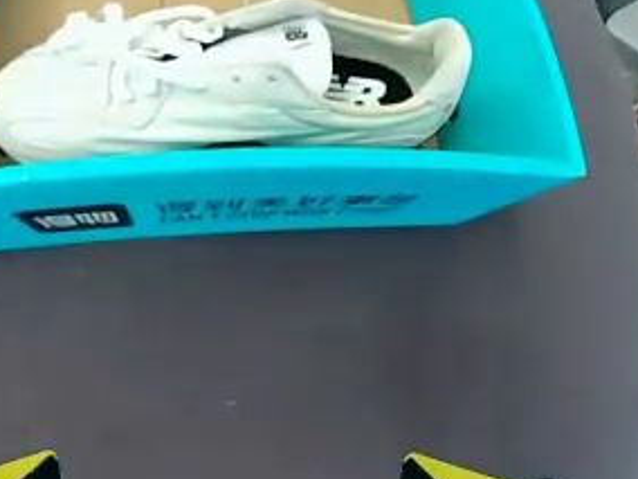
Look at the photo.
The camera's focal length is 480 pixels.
In this image, the depth of the spot at (x=477, y=291) is roughly 14.1 in.
Between the spot at (x=299, y=453) and the white sneaker at (x=223, y=75), the one lying at greater depth is the spot at (x=299, y=453).
Of the spot at (x=84, y=226) and the spot at (x=95, y=183), the camera is closer to the spot at (x=95, y=183).
The camera is separated from the spot at (x=320, y=394) by 12.2 in.
Along the camera's viewing axis, the spot at (x=279, y=88) is 8.5 in out.
The spot at (x=338, y=349) has a depth from the camera of 12.5 in.
